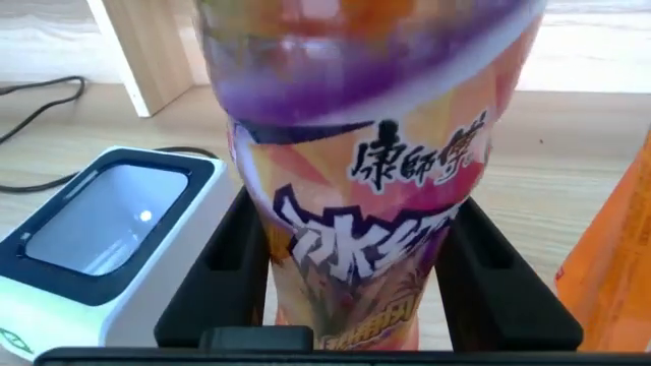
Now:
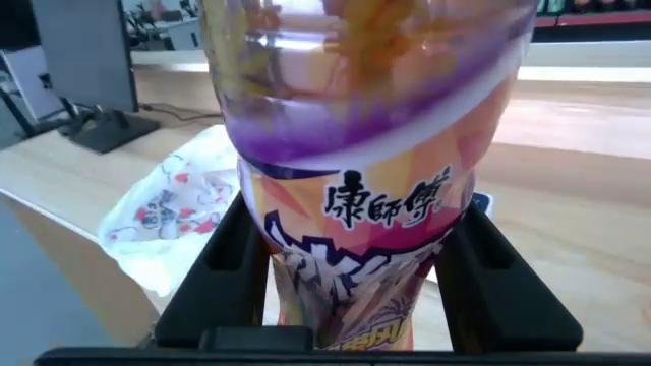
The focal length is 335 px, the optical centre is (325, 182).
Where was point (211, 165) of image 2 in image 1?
out of view
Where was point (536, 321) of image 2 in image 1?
on the gripper
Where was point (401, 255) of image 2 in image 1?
on the gripper
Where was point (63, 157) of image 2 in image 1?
out of view
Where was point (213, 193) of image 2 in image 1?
out of view
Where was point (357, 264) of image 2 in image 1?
on the gripper
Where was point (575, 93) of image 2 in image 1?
out of view
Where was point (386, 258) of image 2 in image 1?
on the gripper
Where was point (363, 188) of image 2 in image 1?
moved
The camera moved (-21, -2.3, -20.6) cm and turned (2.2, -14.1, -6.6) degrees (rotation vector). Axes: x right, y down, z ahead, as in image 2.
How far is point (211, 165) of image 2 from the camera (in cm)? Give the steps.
Same point in image 1: out of view, so can't triangulate
Estimated depth ≈ 62.2 cm
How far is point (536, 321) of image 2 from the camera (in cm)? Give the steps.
Same point in image 1: it moves with the camera, so can't triangulate
Estimated depth ≈ 6.8 cm
